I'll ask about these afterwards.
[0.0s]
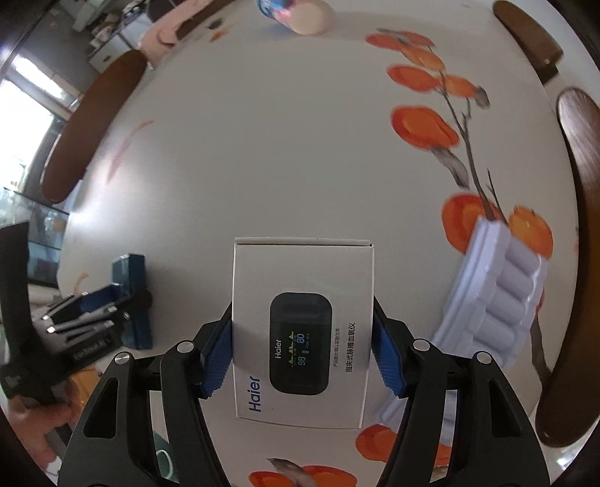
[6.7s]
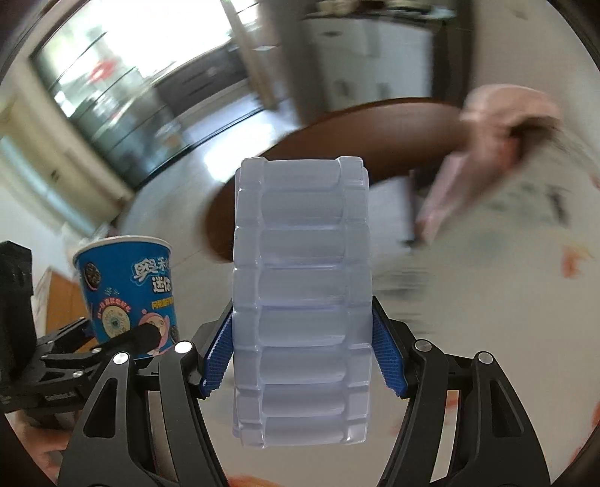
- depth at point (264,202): 11.3 cm
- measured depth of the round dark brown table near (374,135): 30.5 cm
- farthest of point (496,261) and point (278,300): Point (496,261)
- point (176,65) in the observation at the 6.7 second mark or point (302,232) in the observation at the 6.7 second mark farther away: Point (176,65) in the observation at the 6.7 second mark
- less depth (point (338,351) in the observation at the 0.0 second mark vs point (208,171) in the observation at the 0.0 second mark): Point (338,351) in the observation at the 0.0 second mark
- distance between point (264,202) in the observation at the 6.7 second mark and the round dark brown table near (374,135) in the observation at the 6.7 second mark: 26.8 cm
